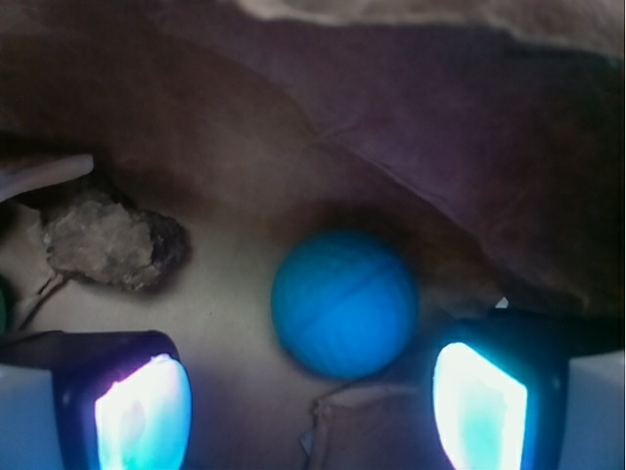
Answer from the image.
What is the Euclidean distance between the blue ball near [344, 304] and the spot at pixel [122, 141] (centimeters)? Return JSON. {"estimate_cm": 8.2}
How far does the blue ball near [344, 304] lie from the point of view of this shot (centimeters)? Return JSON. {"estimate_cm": 8.0}
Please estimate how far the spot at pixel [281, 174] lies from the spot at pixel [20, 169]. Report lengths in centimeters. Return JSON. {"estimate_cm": 7.8}
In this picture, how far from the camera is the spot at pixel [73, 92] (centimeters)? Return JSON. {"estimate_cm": 8.4}
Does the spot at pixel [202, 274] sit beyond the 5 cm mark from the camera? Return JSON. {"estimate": true}
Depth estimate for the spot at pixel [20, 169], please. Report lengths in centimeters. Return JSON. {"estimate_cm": 8.8}
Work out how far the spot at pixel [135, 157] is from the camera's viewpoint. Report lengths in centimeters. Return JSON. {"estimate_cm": 10.1}
